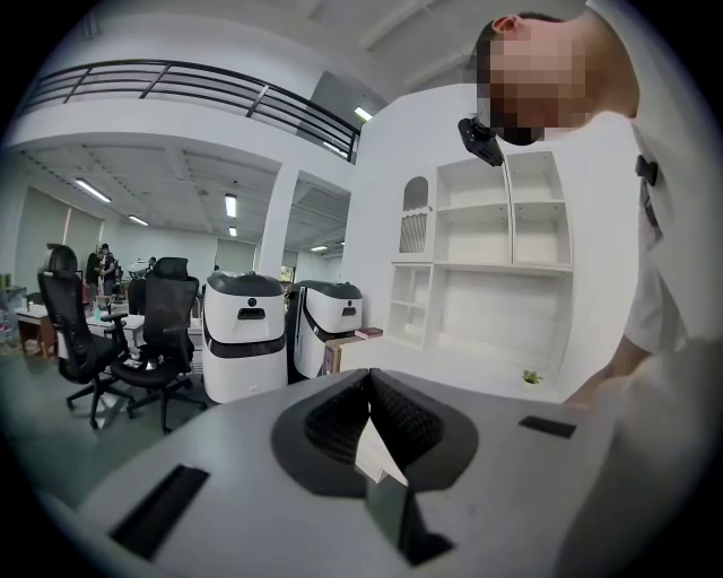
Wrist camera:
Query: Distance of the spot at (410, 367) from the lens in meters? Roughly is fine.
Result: 0.7
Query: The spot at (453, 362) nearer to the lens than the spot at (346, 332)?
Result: Yes
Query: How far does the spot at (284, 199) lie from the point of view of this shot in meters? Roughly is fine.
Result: 1.7
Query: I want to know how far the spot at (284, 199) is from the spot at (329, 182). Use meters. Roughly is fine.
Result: 0.7
